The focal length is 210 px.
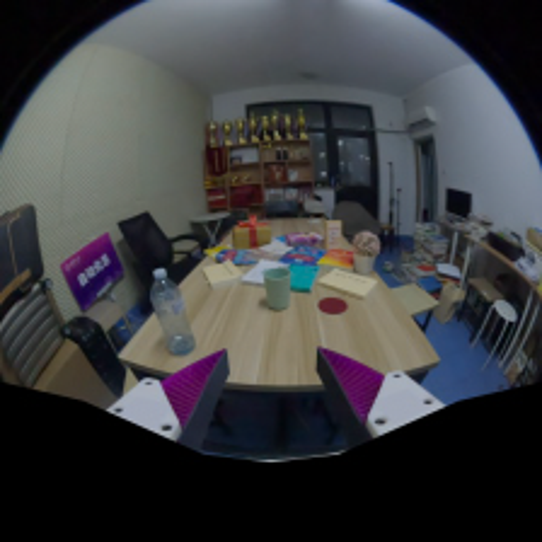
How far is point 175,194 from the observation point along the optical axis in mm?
2526

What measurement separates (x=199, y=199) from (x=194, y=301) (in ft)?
9.970

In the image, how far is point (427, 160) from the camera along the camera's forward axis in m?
2.769

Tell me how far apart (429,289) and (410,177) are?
115.42 inches

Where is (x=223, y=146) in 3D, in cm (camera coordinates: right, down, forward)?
(-83.5, -212.4, 312.6)

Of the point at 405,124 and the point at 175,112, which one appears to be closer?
the point at 175,112

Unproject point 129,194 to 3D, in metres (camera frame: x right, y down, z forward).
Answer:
(-1.424, -0.748, 1.647)

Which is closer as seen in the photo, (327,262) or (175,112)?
(327,262)

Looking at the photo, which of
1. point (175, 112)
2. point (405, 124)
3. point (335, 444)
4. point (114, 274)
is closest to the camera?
point (335, 444)

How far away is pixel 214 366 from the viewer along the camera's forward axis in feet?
0.397

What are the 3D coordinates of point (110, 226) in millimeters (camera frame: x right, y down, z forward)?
(-1459, -392, 1447)

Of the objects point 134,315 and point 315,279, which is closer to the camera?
point 315,279

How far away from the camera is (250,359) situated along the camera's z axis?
0.451 meters

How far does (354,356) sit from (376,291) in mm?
341

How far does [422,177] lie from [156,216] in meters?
4.643

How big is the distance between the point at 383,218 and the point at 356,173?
1.053 metres

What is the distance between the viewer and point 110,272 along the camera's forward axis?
142.0 cm

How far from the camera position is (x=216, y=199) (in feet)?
11.560

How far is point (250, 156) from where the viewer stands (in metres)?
3.273

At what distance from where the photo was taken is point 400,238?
3.732m

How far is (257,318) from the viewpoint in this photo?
1.975ft

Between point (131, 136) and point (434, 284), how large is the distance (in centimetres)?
339.7

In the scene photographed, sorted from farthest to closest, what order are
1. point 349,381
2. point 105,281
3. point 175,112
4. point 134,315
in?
point 175,112 → point 134,315 → point 105,281 → point 349,381
